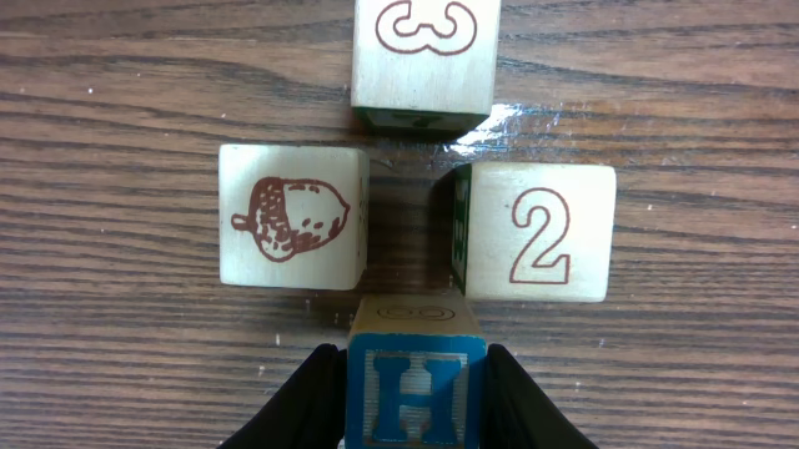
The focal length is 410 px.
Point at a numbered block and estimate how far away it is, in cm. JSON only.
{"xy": [533, 207], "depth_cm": 8.3}
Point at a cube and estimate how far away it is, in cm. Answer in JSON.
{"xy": [417, 343], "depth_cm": 8.1}
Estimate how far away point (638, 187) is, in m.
0.112
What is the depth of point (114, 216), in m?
0.115
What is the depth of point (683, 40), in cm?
10.8
